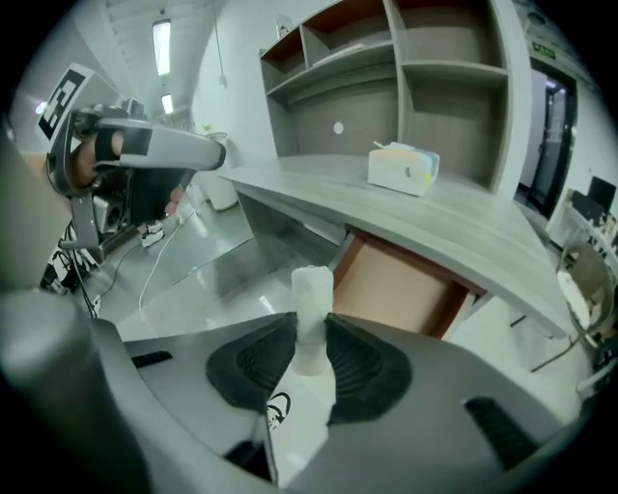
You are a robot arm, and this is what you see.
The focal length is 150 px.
Input: Estimate depth: pixel 217,258. Give it in centimeters. Round it.
Output: 77 cm
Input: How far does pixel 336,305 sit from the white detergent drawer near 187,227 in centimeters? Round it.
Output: No white detergent drawer in view
Input: Give the pixel coordinates of the open drawer.
Output: 406,290
Input: Depth to pixel 413,315, please. Give it in centimeters. Round it.
Output: 18 cm
